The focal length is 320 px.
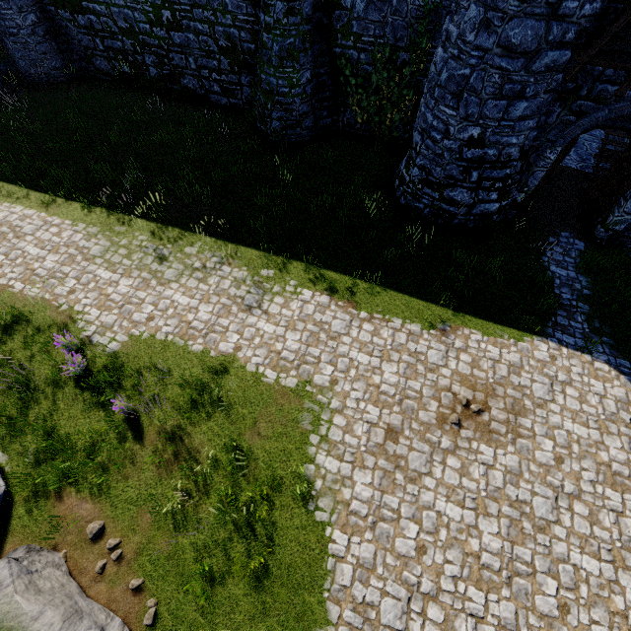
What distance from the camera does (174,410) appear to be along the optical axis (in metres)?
7.77

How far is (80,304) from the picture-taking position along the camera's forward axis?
9320mm

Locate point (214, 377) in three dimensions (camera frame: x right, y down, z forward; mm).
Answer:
(-2633, 1605, 8219)

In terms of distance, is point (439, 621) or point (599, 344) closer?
point (439, 621)

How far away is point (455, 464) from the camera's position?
287 inches

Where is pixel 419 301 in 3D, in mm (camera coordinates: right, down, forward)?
(3186, -438, 9664)

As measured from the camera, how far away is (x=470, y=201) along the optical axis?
10.8 m

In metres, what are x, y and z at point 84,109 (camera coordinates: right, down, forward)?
(-10.82, -9.62, 14.77)

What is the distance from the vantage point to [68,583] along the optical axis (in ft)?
19.3

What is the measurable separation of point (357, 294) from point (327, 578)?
684 centimetres

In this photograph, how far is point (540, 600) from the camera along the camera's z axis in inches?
241

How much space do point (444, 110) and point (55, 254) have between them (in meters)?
12.8

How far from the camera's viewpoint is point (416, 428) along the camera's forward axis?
7.69 m

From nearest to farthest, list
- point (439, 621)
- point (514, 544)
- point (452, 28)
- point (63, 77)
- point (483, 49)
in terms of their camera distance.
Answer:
point (439, 621), point (514, 544), point (483, 49), point (452, 28), point (63, 77)

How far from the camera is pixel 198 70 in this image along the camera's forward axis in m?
14.5

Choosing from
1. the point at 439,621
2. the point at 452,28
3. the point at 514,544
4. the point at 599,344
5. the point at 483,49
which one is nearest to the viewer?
the point at 439,621

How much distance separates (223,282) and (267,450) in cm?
518

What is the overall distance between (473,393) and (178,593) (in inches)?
306

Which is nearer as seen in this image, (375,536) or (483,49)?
(375,536)

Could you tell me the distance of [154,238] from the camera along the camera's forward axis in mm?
10742

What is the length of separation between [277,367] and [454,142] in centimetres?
841

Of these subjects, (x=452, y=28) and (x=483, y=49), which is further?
(x=452, y=28)

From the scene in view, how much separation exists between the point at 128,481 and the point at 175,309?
450cm
